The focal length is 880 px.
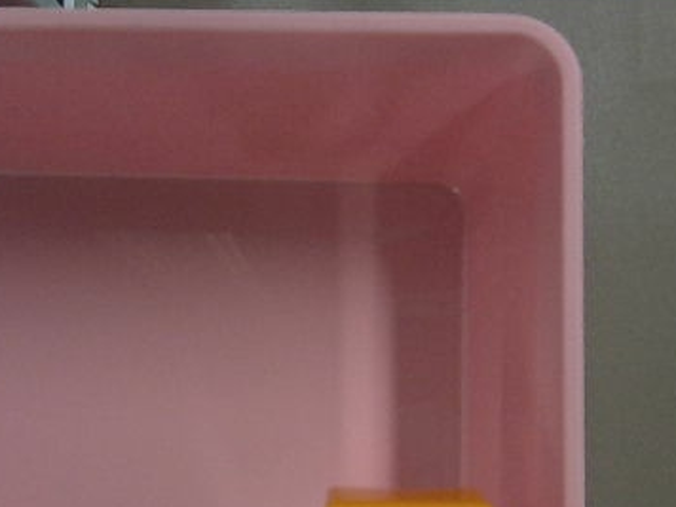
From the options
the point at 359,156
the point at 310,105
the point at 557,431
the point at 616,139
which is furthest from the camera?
the point at 616,139

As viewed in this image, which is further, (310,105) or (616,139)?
(616,139)

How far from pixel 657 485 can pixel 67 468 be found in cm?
18.0

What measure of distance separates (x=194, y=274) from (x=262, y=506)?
2.94 inches

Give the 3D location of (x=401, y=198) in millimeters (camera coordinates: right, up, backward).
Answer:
(20, 17, -280)

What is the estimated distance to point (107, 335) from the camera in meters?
0.274

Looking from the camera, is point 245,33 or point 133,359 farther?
point 133,359

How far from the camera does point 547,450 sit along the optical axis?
179 mm

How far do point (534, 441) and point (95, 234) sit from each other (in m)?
0.157

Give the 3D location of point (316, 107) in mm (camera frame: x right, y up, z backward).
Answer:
(-6, 37, -227)

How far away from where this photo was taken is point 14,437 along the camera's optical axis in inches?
10.58

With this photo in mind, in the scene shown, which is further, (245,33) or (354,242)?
(354,242)

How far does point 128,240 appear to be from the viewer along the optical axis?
279 millimetres

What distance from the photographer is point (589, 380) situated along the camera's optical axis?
10.65 inches

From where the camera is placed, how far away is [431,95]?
217 mm

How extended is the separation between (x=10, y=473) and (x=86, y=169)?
0.317 ft

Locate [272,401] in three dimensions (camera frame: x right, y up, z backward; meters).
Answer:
(-0.020, -0.046, -0.269)

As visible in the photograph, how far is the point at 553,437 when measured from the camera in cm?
17.6

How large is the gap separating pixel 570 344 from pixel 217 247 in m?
0.138

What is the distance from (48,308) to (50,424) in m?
0.036

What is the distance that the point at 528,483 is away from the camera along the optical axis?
0.638ft

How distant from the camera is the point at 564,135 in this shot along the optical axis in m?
0.179

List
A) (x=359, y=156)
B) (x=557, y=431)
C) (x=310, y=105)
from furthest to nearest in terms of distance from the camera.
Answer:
(x=359, y=156) > (x=310, y=105) > (x=557, y=431)
